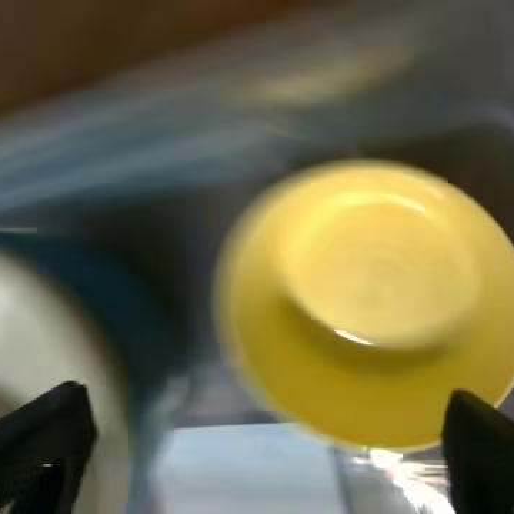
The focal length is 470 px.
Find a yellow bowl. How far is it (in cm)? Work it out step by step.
Position in the image: (374, 297)
Opposite edges: (312, 428), (437, 178)
Apparent span = sqrt((437 - 312)**2 + (428 - 178)**2) = 280 px
Real span ~ 12.9 cm
Distance from the camera = focal length * real span / apparent span = 470 * 12.9 / 280 = 21.7 cm
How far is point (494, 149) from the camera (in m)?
0.211
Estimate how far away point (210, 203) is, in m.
0.261
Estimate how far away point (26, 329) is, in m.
0.286
